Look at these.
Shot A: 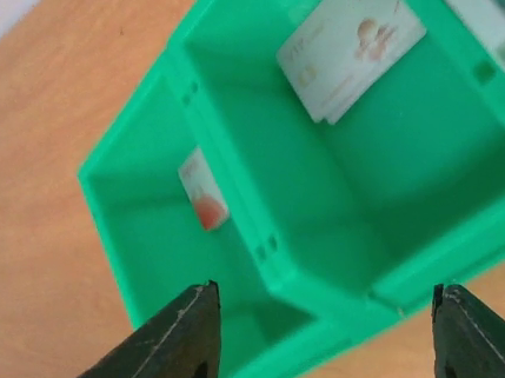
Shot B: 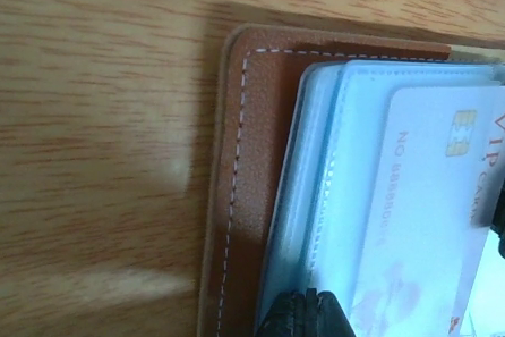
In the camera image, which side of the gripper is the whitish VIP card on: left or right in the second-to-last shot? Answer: Right
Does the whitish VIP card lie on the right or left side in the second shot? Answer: Right
